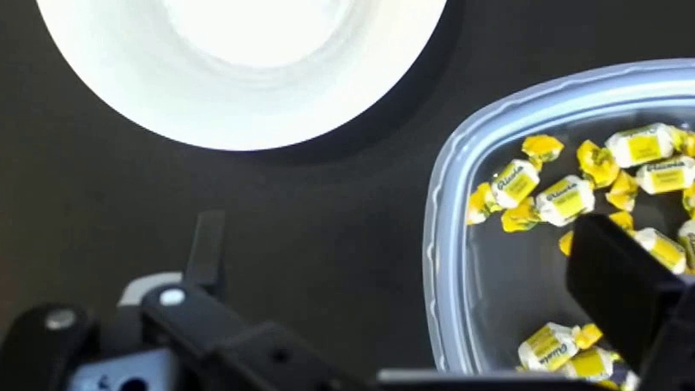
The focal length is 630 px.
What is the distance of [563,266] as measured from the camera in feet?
1.030

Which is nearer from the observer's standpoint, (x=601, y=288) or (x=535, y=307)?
(x=601, y=288)

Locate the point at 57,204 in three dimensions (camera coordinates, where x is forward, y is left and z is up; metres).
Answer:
(0.319, 0.153, -0.005)

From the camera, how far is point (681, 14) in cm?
30.0

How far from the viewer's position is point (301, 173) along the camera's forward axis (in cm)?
31.4

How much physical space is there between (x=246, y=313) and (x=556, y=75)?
19.1 centimetres

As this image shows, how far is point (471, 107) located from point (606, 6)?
0.074 metres

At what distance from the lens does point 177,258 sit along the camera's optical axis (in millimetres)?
321

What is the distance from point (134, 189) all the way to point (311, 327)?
0.116 m

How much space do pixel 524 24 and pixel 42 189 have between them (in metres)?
0.256

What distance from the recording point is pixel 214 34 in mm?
299

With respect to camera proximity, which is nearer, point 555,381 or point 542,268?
point 555,381

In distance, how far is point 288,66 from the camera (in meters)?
0.296

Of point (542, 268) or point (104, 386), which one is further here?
point (542, 268)

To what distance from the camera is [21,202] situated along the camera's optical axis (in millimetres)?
319

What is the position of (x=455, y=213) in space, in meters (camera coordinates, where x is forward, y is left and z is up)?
(0.262, -0.043, -0.007)

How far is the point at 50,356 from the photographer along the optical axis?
3.77 inches

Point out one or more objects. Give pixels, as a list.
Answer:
- clear container (444, 230)
